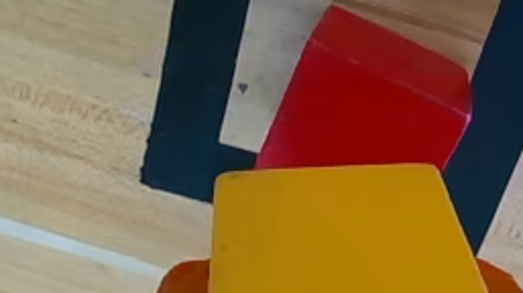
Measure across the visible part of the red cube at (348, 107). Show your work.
Actual span ≈ 4.0 cm
Edge pixels: (290, 83), (455, 153)
Apparent span = √((455 − 290)² + (153 − 83)²) = 179 px
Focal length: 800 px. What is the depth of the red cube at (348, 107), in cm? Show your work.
Depth = focal length × actual span ÷ apparent span = 800 × 4.0 ÷ 179 = 17.9 cm
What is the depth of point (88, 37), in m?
0.222
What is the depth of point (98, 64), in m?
0.225
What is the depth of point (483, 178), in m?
0.222
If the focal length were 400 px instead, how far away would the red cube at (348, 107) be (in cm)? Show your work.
Depth = focal length × actual span ÷ apparent span = 400 × 4.0 ÷ 179 = 8.9 cm
